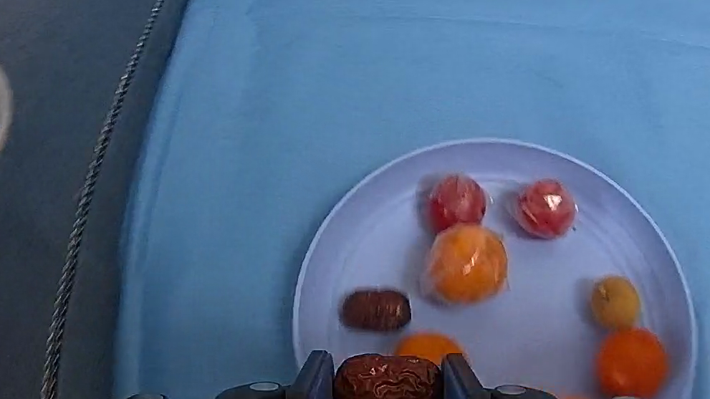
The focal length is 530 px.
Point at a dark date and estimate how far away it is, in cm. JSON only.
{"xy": [376, 309], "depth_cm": 24.8}
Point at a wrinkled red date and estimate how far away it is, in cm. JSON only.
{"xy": [387, 388], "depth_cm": 13.3}
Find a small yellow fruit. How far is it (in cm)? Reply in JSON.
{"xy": [615, 301], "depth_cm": 24.9}
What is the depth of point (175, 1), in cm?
35.5
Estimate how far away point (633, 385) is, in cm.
22.8
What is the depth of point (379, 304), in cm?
24.9
